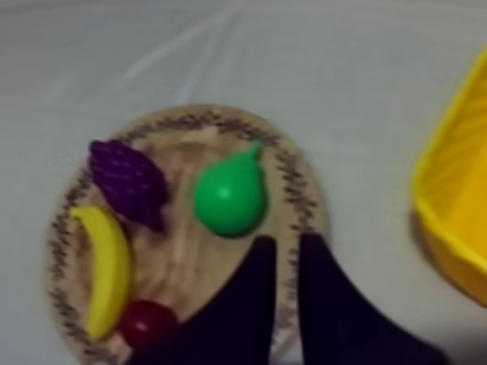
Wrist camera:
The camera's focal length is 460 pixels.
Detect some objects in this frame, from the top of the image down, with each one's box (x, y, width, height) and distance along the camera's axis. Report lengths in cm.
1. round wooden plate: [46, 105, 283, 260]; 40.7 cm
2. purple toy grapes: [88, 141, 82, 91]; 41.0 cm
3. green toy pear: [193, 144, 75, 93]; 38.1 cm
4. yellow toy banana: [71, 207, 61, 132]; 37.8 cm
5. red toy fruit: [118, 300, 61, 50]; 34.2 cm

